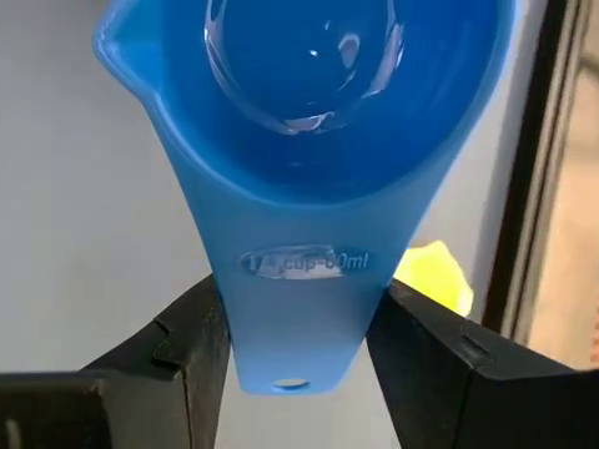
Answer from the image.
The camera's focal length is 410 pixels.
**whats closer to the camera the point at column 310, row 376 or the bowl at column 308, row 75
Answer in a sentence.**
Comparing the point at column 310, row 376 with the bowl at column 308, row 75, the nearer to the camera is the bowl at column 308, row 75.

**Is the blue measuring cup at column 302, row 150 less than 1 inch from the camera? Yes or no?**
no

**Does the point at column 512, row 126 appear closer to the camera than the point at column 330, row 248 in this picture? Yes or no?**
no

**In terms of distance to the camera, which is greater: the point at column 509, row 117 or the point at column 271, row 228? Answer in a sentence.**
Given the point at column 509, row 117 and the point at column 271, row 228, the farther one from the lens is the point at column 509, row 117.

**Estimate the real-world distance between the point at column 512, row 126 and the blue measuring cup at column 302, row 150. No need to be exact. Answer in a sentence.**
The blue measuring cup at column 302, row 150 lies at a distance from the point at column 512, row 126 of about 11 inches.

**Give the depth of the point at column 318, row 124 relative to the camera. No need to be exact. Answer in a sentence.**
The camera sees the point at column 318, row 124 at a depth of 3 inches.

